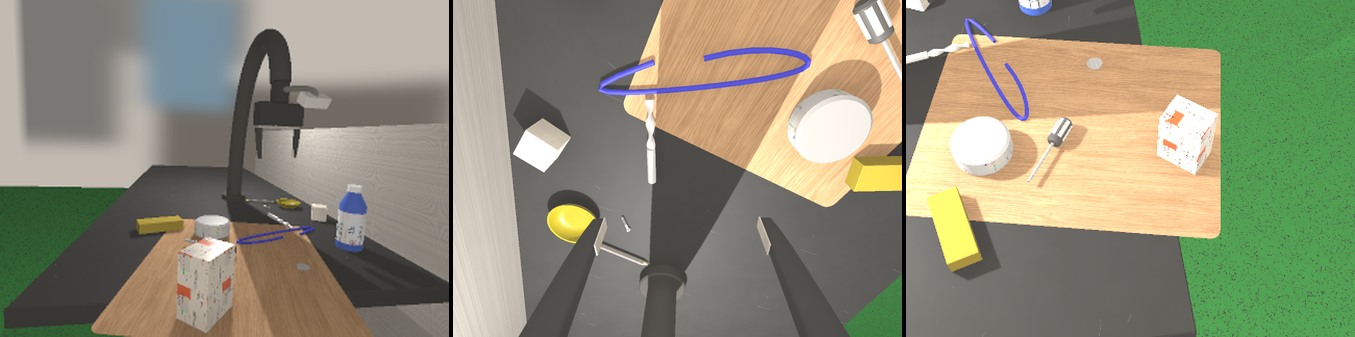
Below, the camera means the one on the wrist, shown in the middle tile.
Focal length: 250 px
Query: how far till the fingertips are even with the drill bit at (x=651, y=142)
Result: That'd be 0.178 metres.
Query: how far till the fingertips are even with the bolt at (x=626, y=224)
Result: That'd be 0.181 metres.
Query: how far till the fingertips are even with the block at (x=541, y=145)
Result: That'd be 0.149 metres.
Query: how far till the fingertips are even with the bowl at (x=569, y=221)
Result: That'd be 0.184 metres.
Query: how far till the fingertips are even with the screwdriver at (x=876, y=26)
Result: That'd be 0.161 metres.
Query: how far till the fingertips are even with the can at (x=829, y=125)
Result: That'd be 0.148 metres.
